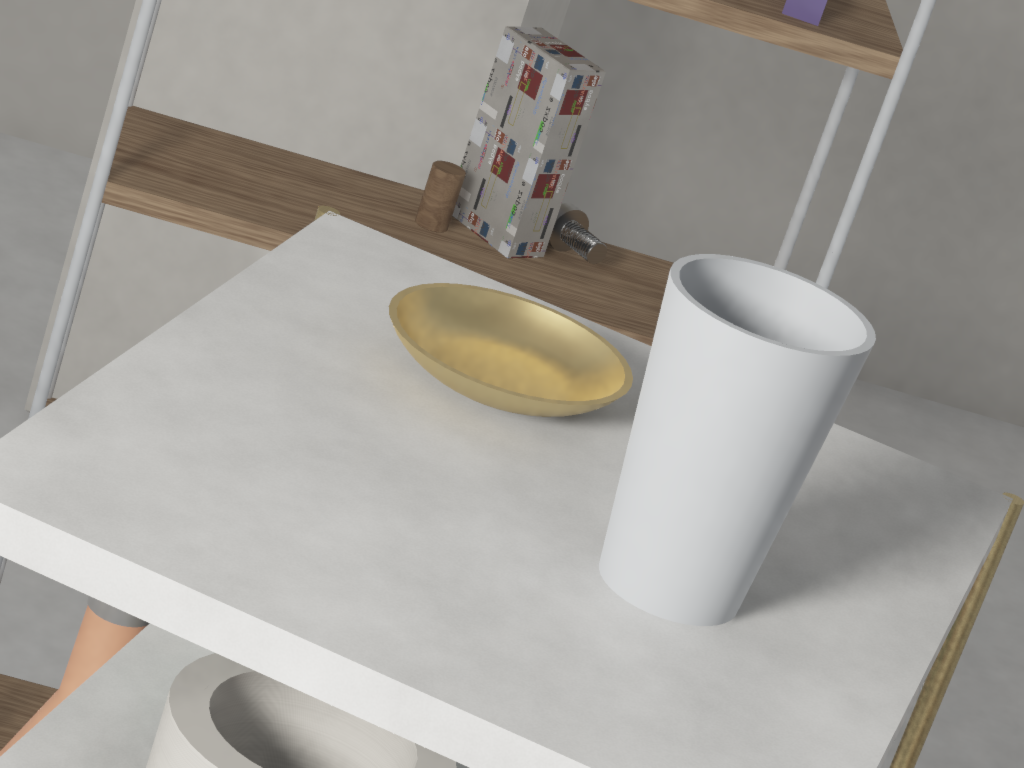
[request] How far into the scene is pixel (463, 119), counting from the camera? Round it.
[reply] around 371 cm
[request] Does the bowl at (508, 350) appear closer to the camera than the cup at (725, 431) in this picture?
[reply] no
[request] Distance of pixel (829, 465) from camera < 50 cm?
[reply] no
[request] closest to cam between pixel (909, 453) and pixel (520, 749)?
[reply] pixel (520, 749)
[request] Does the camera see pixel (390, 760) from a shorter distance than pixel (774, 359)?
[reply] no
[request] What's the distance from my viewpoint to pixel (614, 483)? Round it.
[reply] around 112 cm
